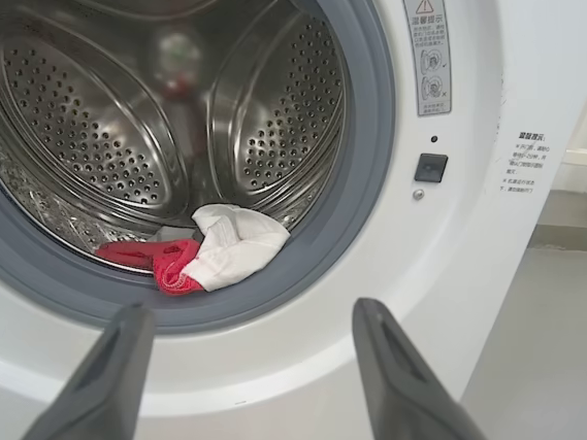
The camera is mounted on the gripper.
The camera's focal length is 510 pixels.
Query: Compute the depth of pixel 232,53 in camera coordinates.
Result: about 63.7 centimetres
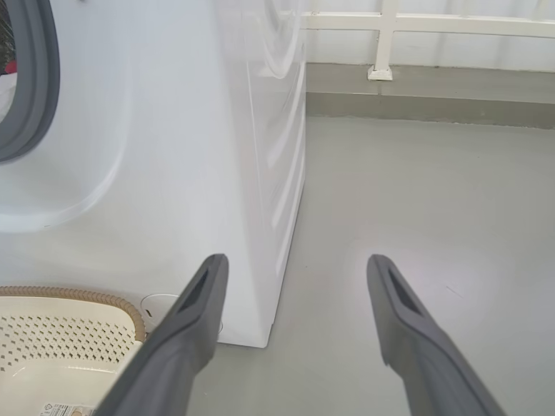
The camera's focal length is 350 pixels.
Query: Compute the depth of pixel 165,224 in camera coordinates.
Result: about 31.5 centimetres
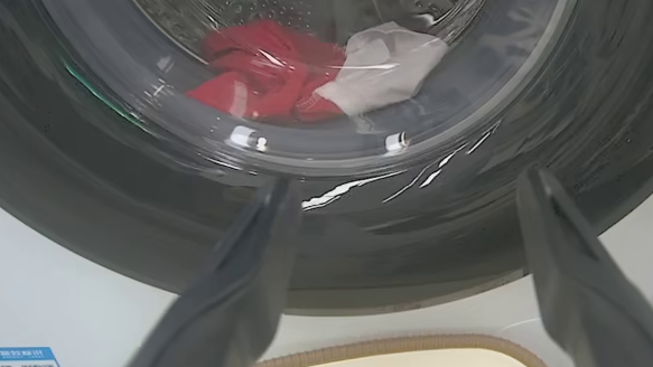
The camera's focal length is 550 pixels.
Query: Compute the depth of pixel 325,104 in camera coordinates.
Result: about 38.7 centimetres
